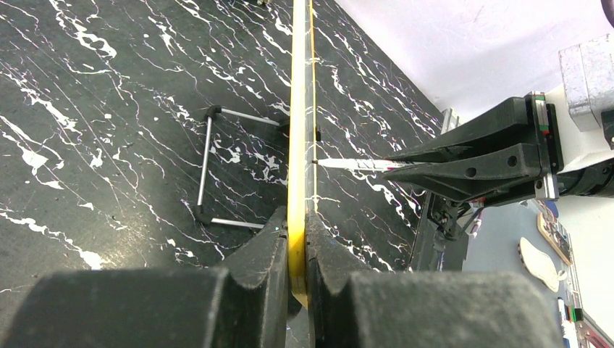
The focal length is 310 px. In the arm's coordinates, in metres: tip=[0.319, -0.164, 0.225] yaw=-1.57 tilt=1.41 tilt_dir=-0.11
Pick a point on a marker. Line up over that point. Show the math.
Marker: at (378, 166)
Spot straight below the gripper: (179, 282)
Gap right in the image ≈ 0.124 m
Gap up in the image ≈ 0.093 m
Image right, in the arm's axes = (cos(yaw), sin(yaw)) = (cos(-1.57), sin(-1.57)) = (0.001, -1.000)
Image up, in the arm's axes = (-sin(yaw), cos(yaw)) = (1.000, 0.001)
Move = gap right * image right + gap up * image up = 0.124 * (0.001, -1.000) + 0.093 * (1.000, 0.001) = (0.093, -0.124) m
Target = tip + move = (0.319, -0.164) + (0.093, -0.124) = (0.412, -0.288) m
Length of the move = sqrt(0.093^2 + (-0.124)^2) = 0.155 m
Already lined up (within 0.02 m)? 0.155 >= 0.02, so no
